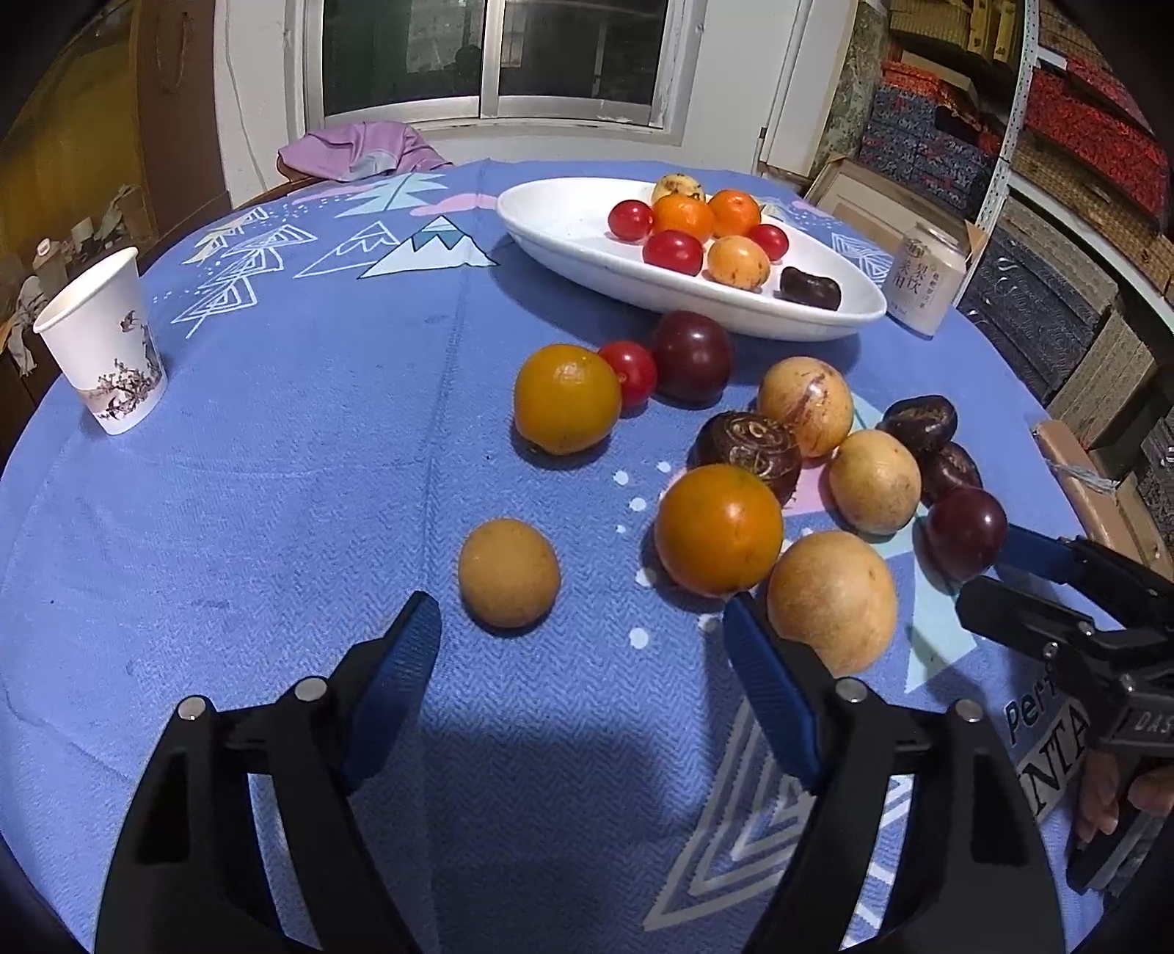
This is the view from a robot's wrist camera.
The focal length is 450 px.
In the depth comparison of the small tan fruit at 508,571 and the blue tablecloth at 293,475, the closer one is the small tan fruit.
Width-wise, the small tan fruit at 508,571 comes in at 0.027m.
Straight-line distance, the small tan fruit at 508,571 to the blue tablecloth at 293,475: 0.100m.
